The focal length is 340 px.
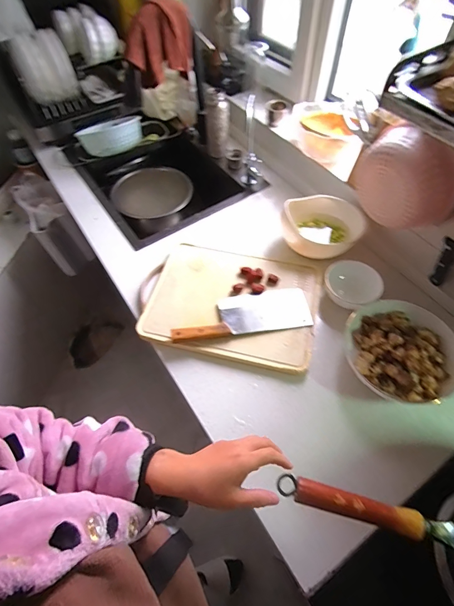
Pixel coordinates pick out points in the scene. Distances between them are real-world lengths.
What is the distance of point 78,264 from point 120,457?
3.426ft

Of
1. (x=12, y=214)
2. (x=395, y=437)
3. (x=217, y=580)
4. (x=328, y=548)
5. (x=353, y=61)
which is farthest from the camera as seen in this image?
(x=12, y=214)

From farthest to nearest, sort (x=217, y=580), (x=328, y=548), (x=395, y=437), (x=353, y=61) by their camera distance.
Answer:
(x=217, y=580), (x=353, y=61), (x=395, y=437), (x=328, y=548)

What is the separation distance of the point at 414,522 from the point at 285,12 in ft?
5.552

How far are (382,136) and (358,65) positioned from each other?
457 millimetres

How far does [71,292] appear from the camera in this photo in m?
1.624

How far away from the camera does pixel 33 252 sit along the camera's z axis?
1418mm

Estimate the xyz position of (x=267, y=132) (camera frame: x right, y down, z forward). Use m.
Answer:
(0.111, -0.469, 0.931)

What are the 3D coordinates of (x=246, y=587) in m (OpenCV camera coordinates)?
(0.061, 0.903, 1.075)

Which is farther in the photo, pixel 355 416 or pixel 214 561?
pixel 214 561

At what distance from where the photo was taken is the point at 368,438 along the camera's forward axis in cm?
62.2

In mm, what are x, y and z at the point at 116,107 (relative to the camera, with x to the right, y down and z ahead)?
(-396, -697, 1208)

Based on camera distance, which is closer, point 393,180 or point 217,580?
point 393,180

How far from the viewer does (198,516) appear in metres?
1.196

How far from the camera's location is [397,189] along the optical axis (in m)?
0.660

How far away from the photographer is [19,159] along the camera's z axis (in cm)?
132.3

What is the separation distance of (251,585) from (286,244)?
1.070 m

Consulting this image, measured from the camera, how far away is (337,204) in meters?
0.855

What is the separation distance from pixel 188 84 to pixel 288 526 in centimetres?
112.9

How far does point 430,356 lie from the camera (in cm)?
65.0

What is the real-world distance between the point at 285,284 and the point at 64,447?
560 mm

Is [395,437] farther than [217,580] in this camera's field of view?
No

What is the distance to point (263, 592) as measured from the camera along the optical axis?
105.4cm
